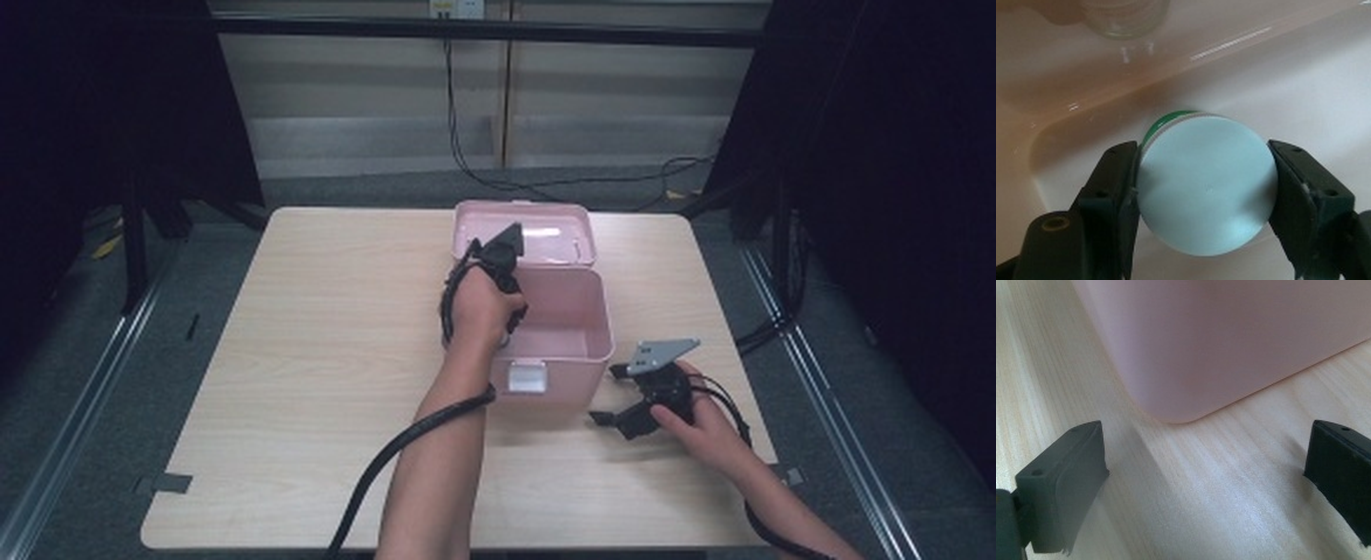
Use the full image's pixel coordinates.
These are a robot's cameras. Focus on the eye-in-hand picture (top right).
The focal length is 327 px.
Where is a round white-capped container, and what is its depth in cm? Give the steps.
Position in the image: (1203, 185)
Endpoints: (1197, 256), (1215, 116)
Size in the image = √((1215 − 1197)² + (256 − 116)²) = 141 px
Actual size ≈ 4.0 cm
Distance = focal length × actual size ÷ size in the image = 327 × 4.0 ÷ 141 = 9.3 cm
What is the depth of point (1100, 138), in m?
0.145
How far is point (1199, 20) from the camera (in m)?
0.142
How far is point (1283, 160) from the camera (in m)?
0.091
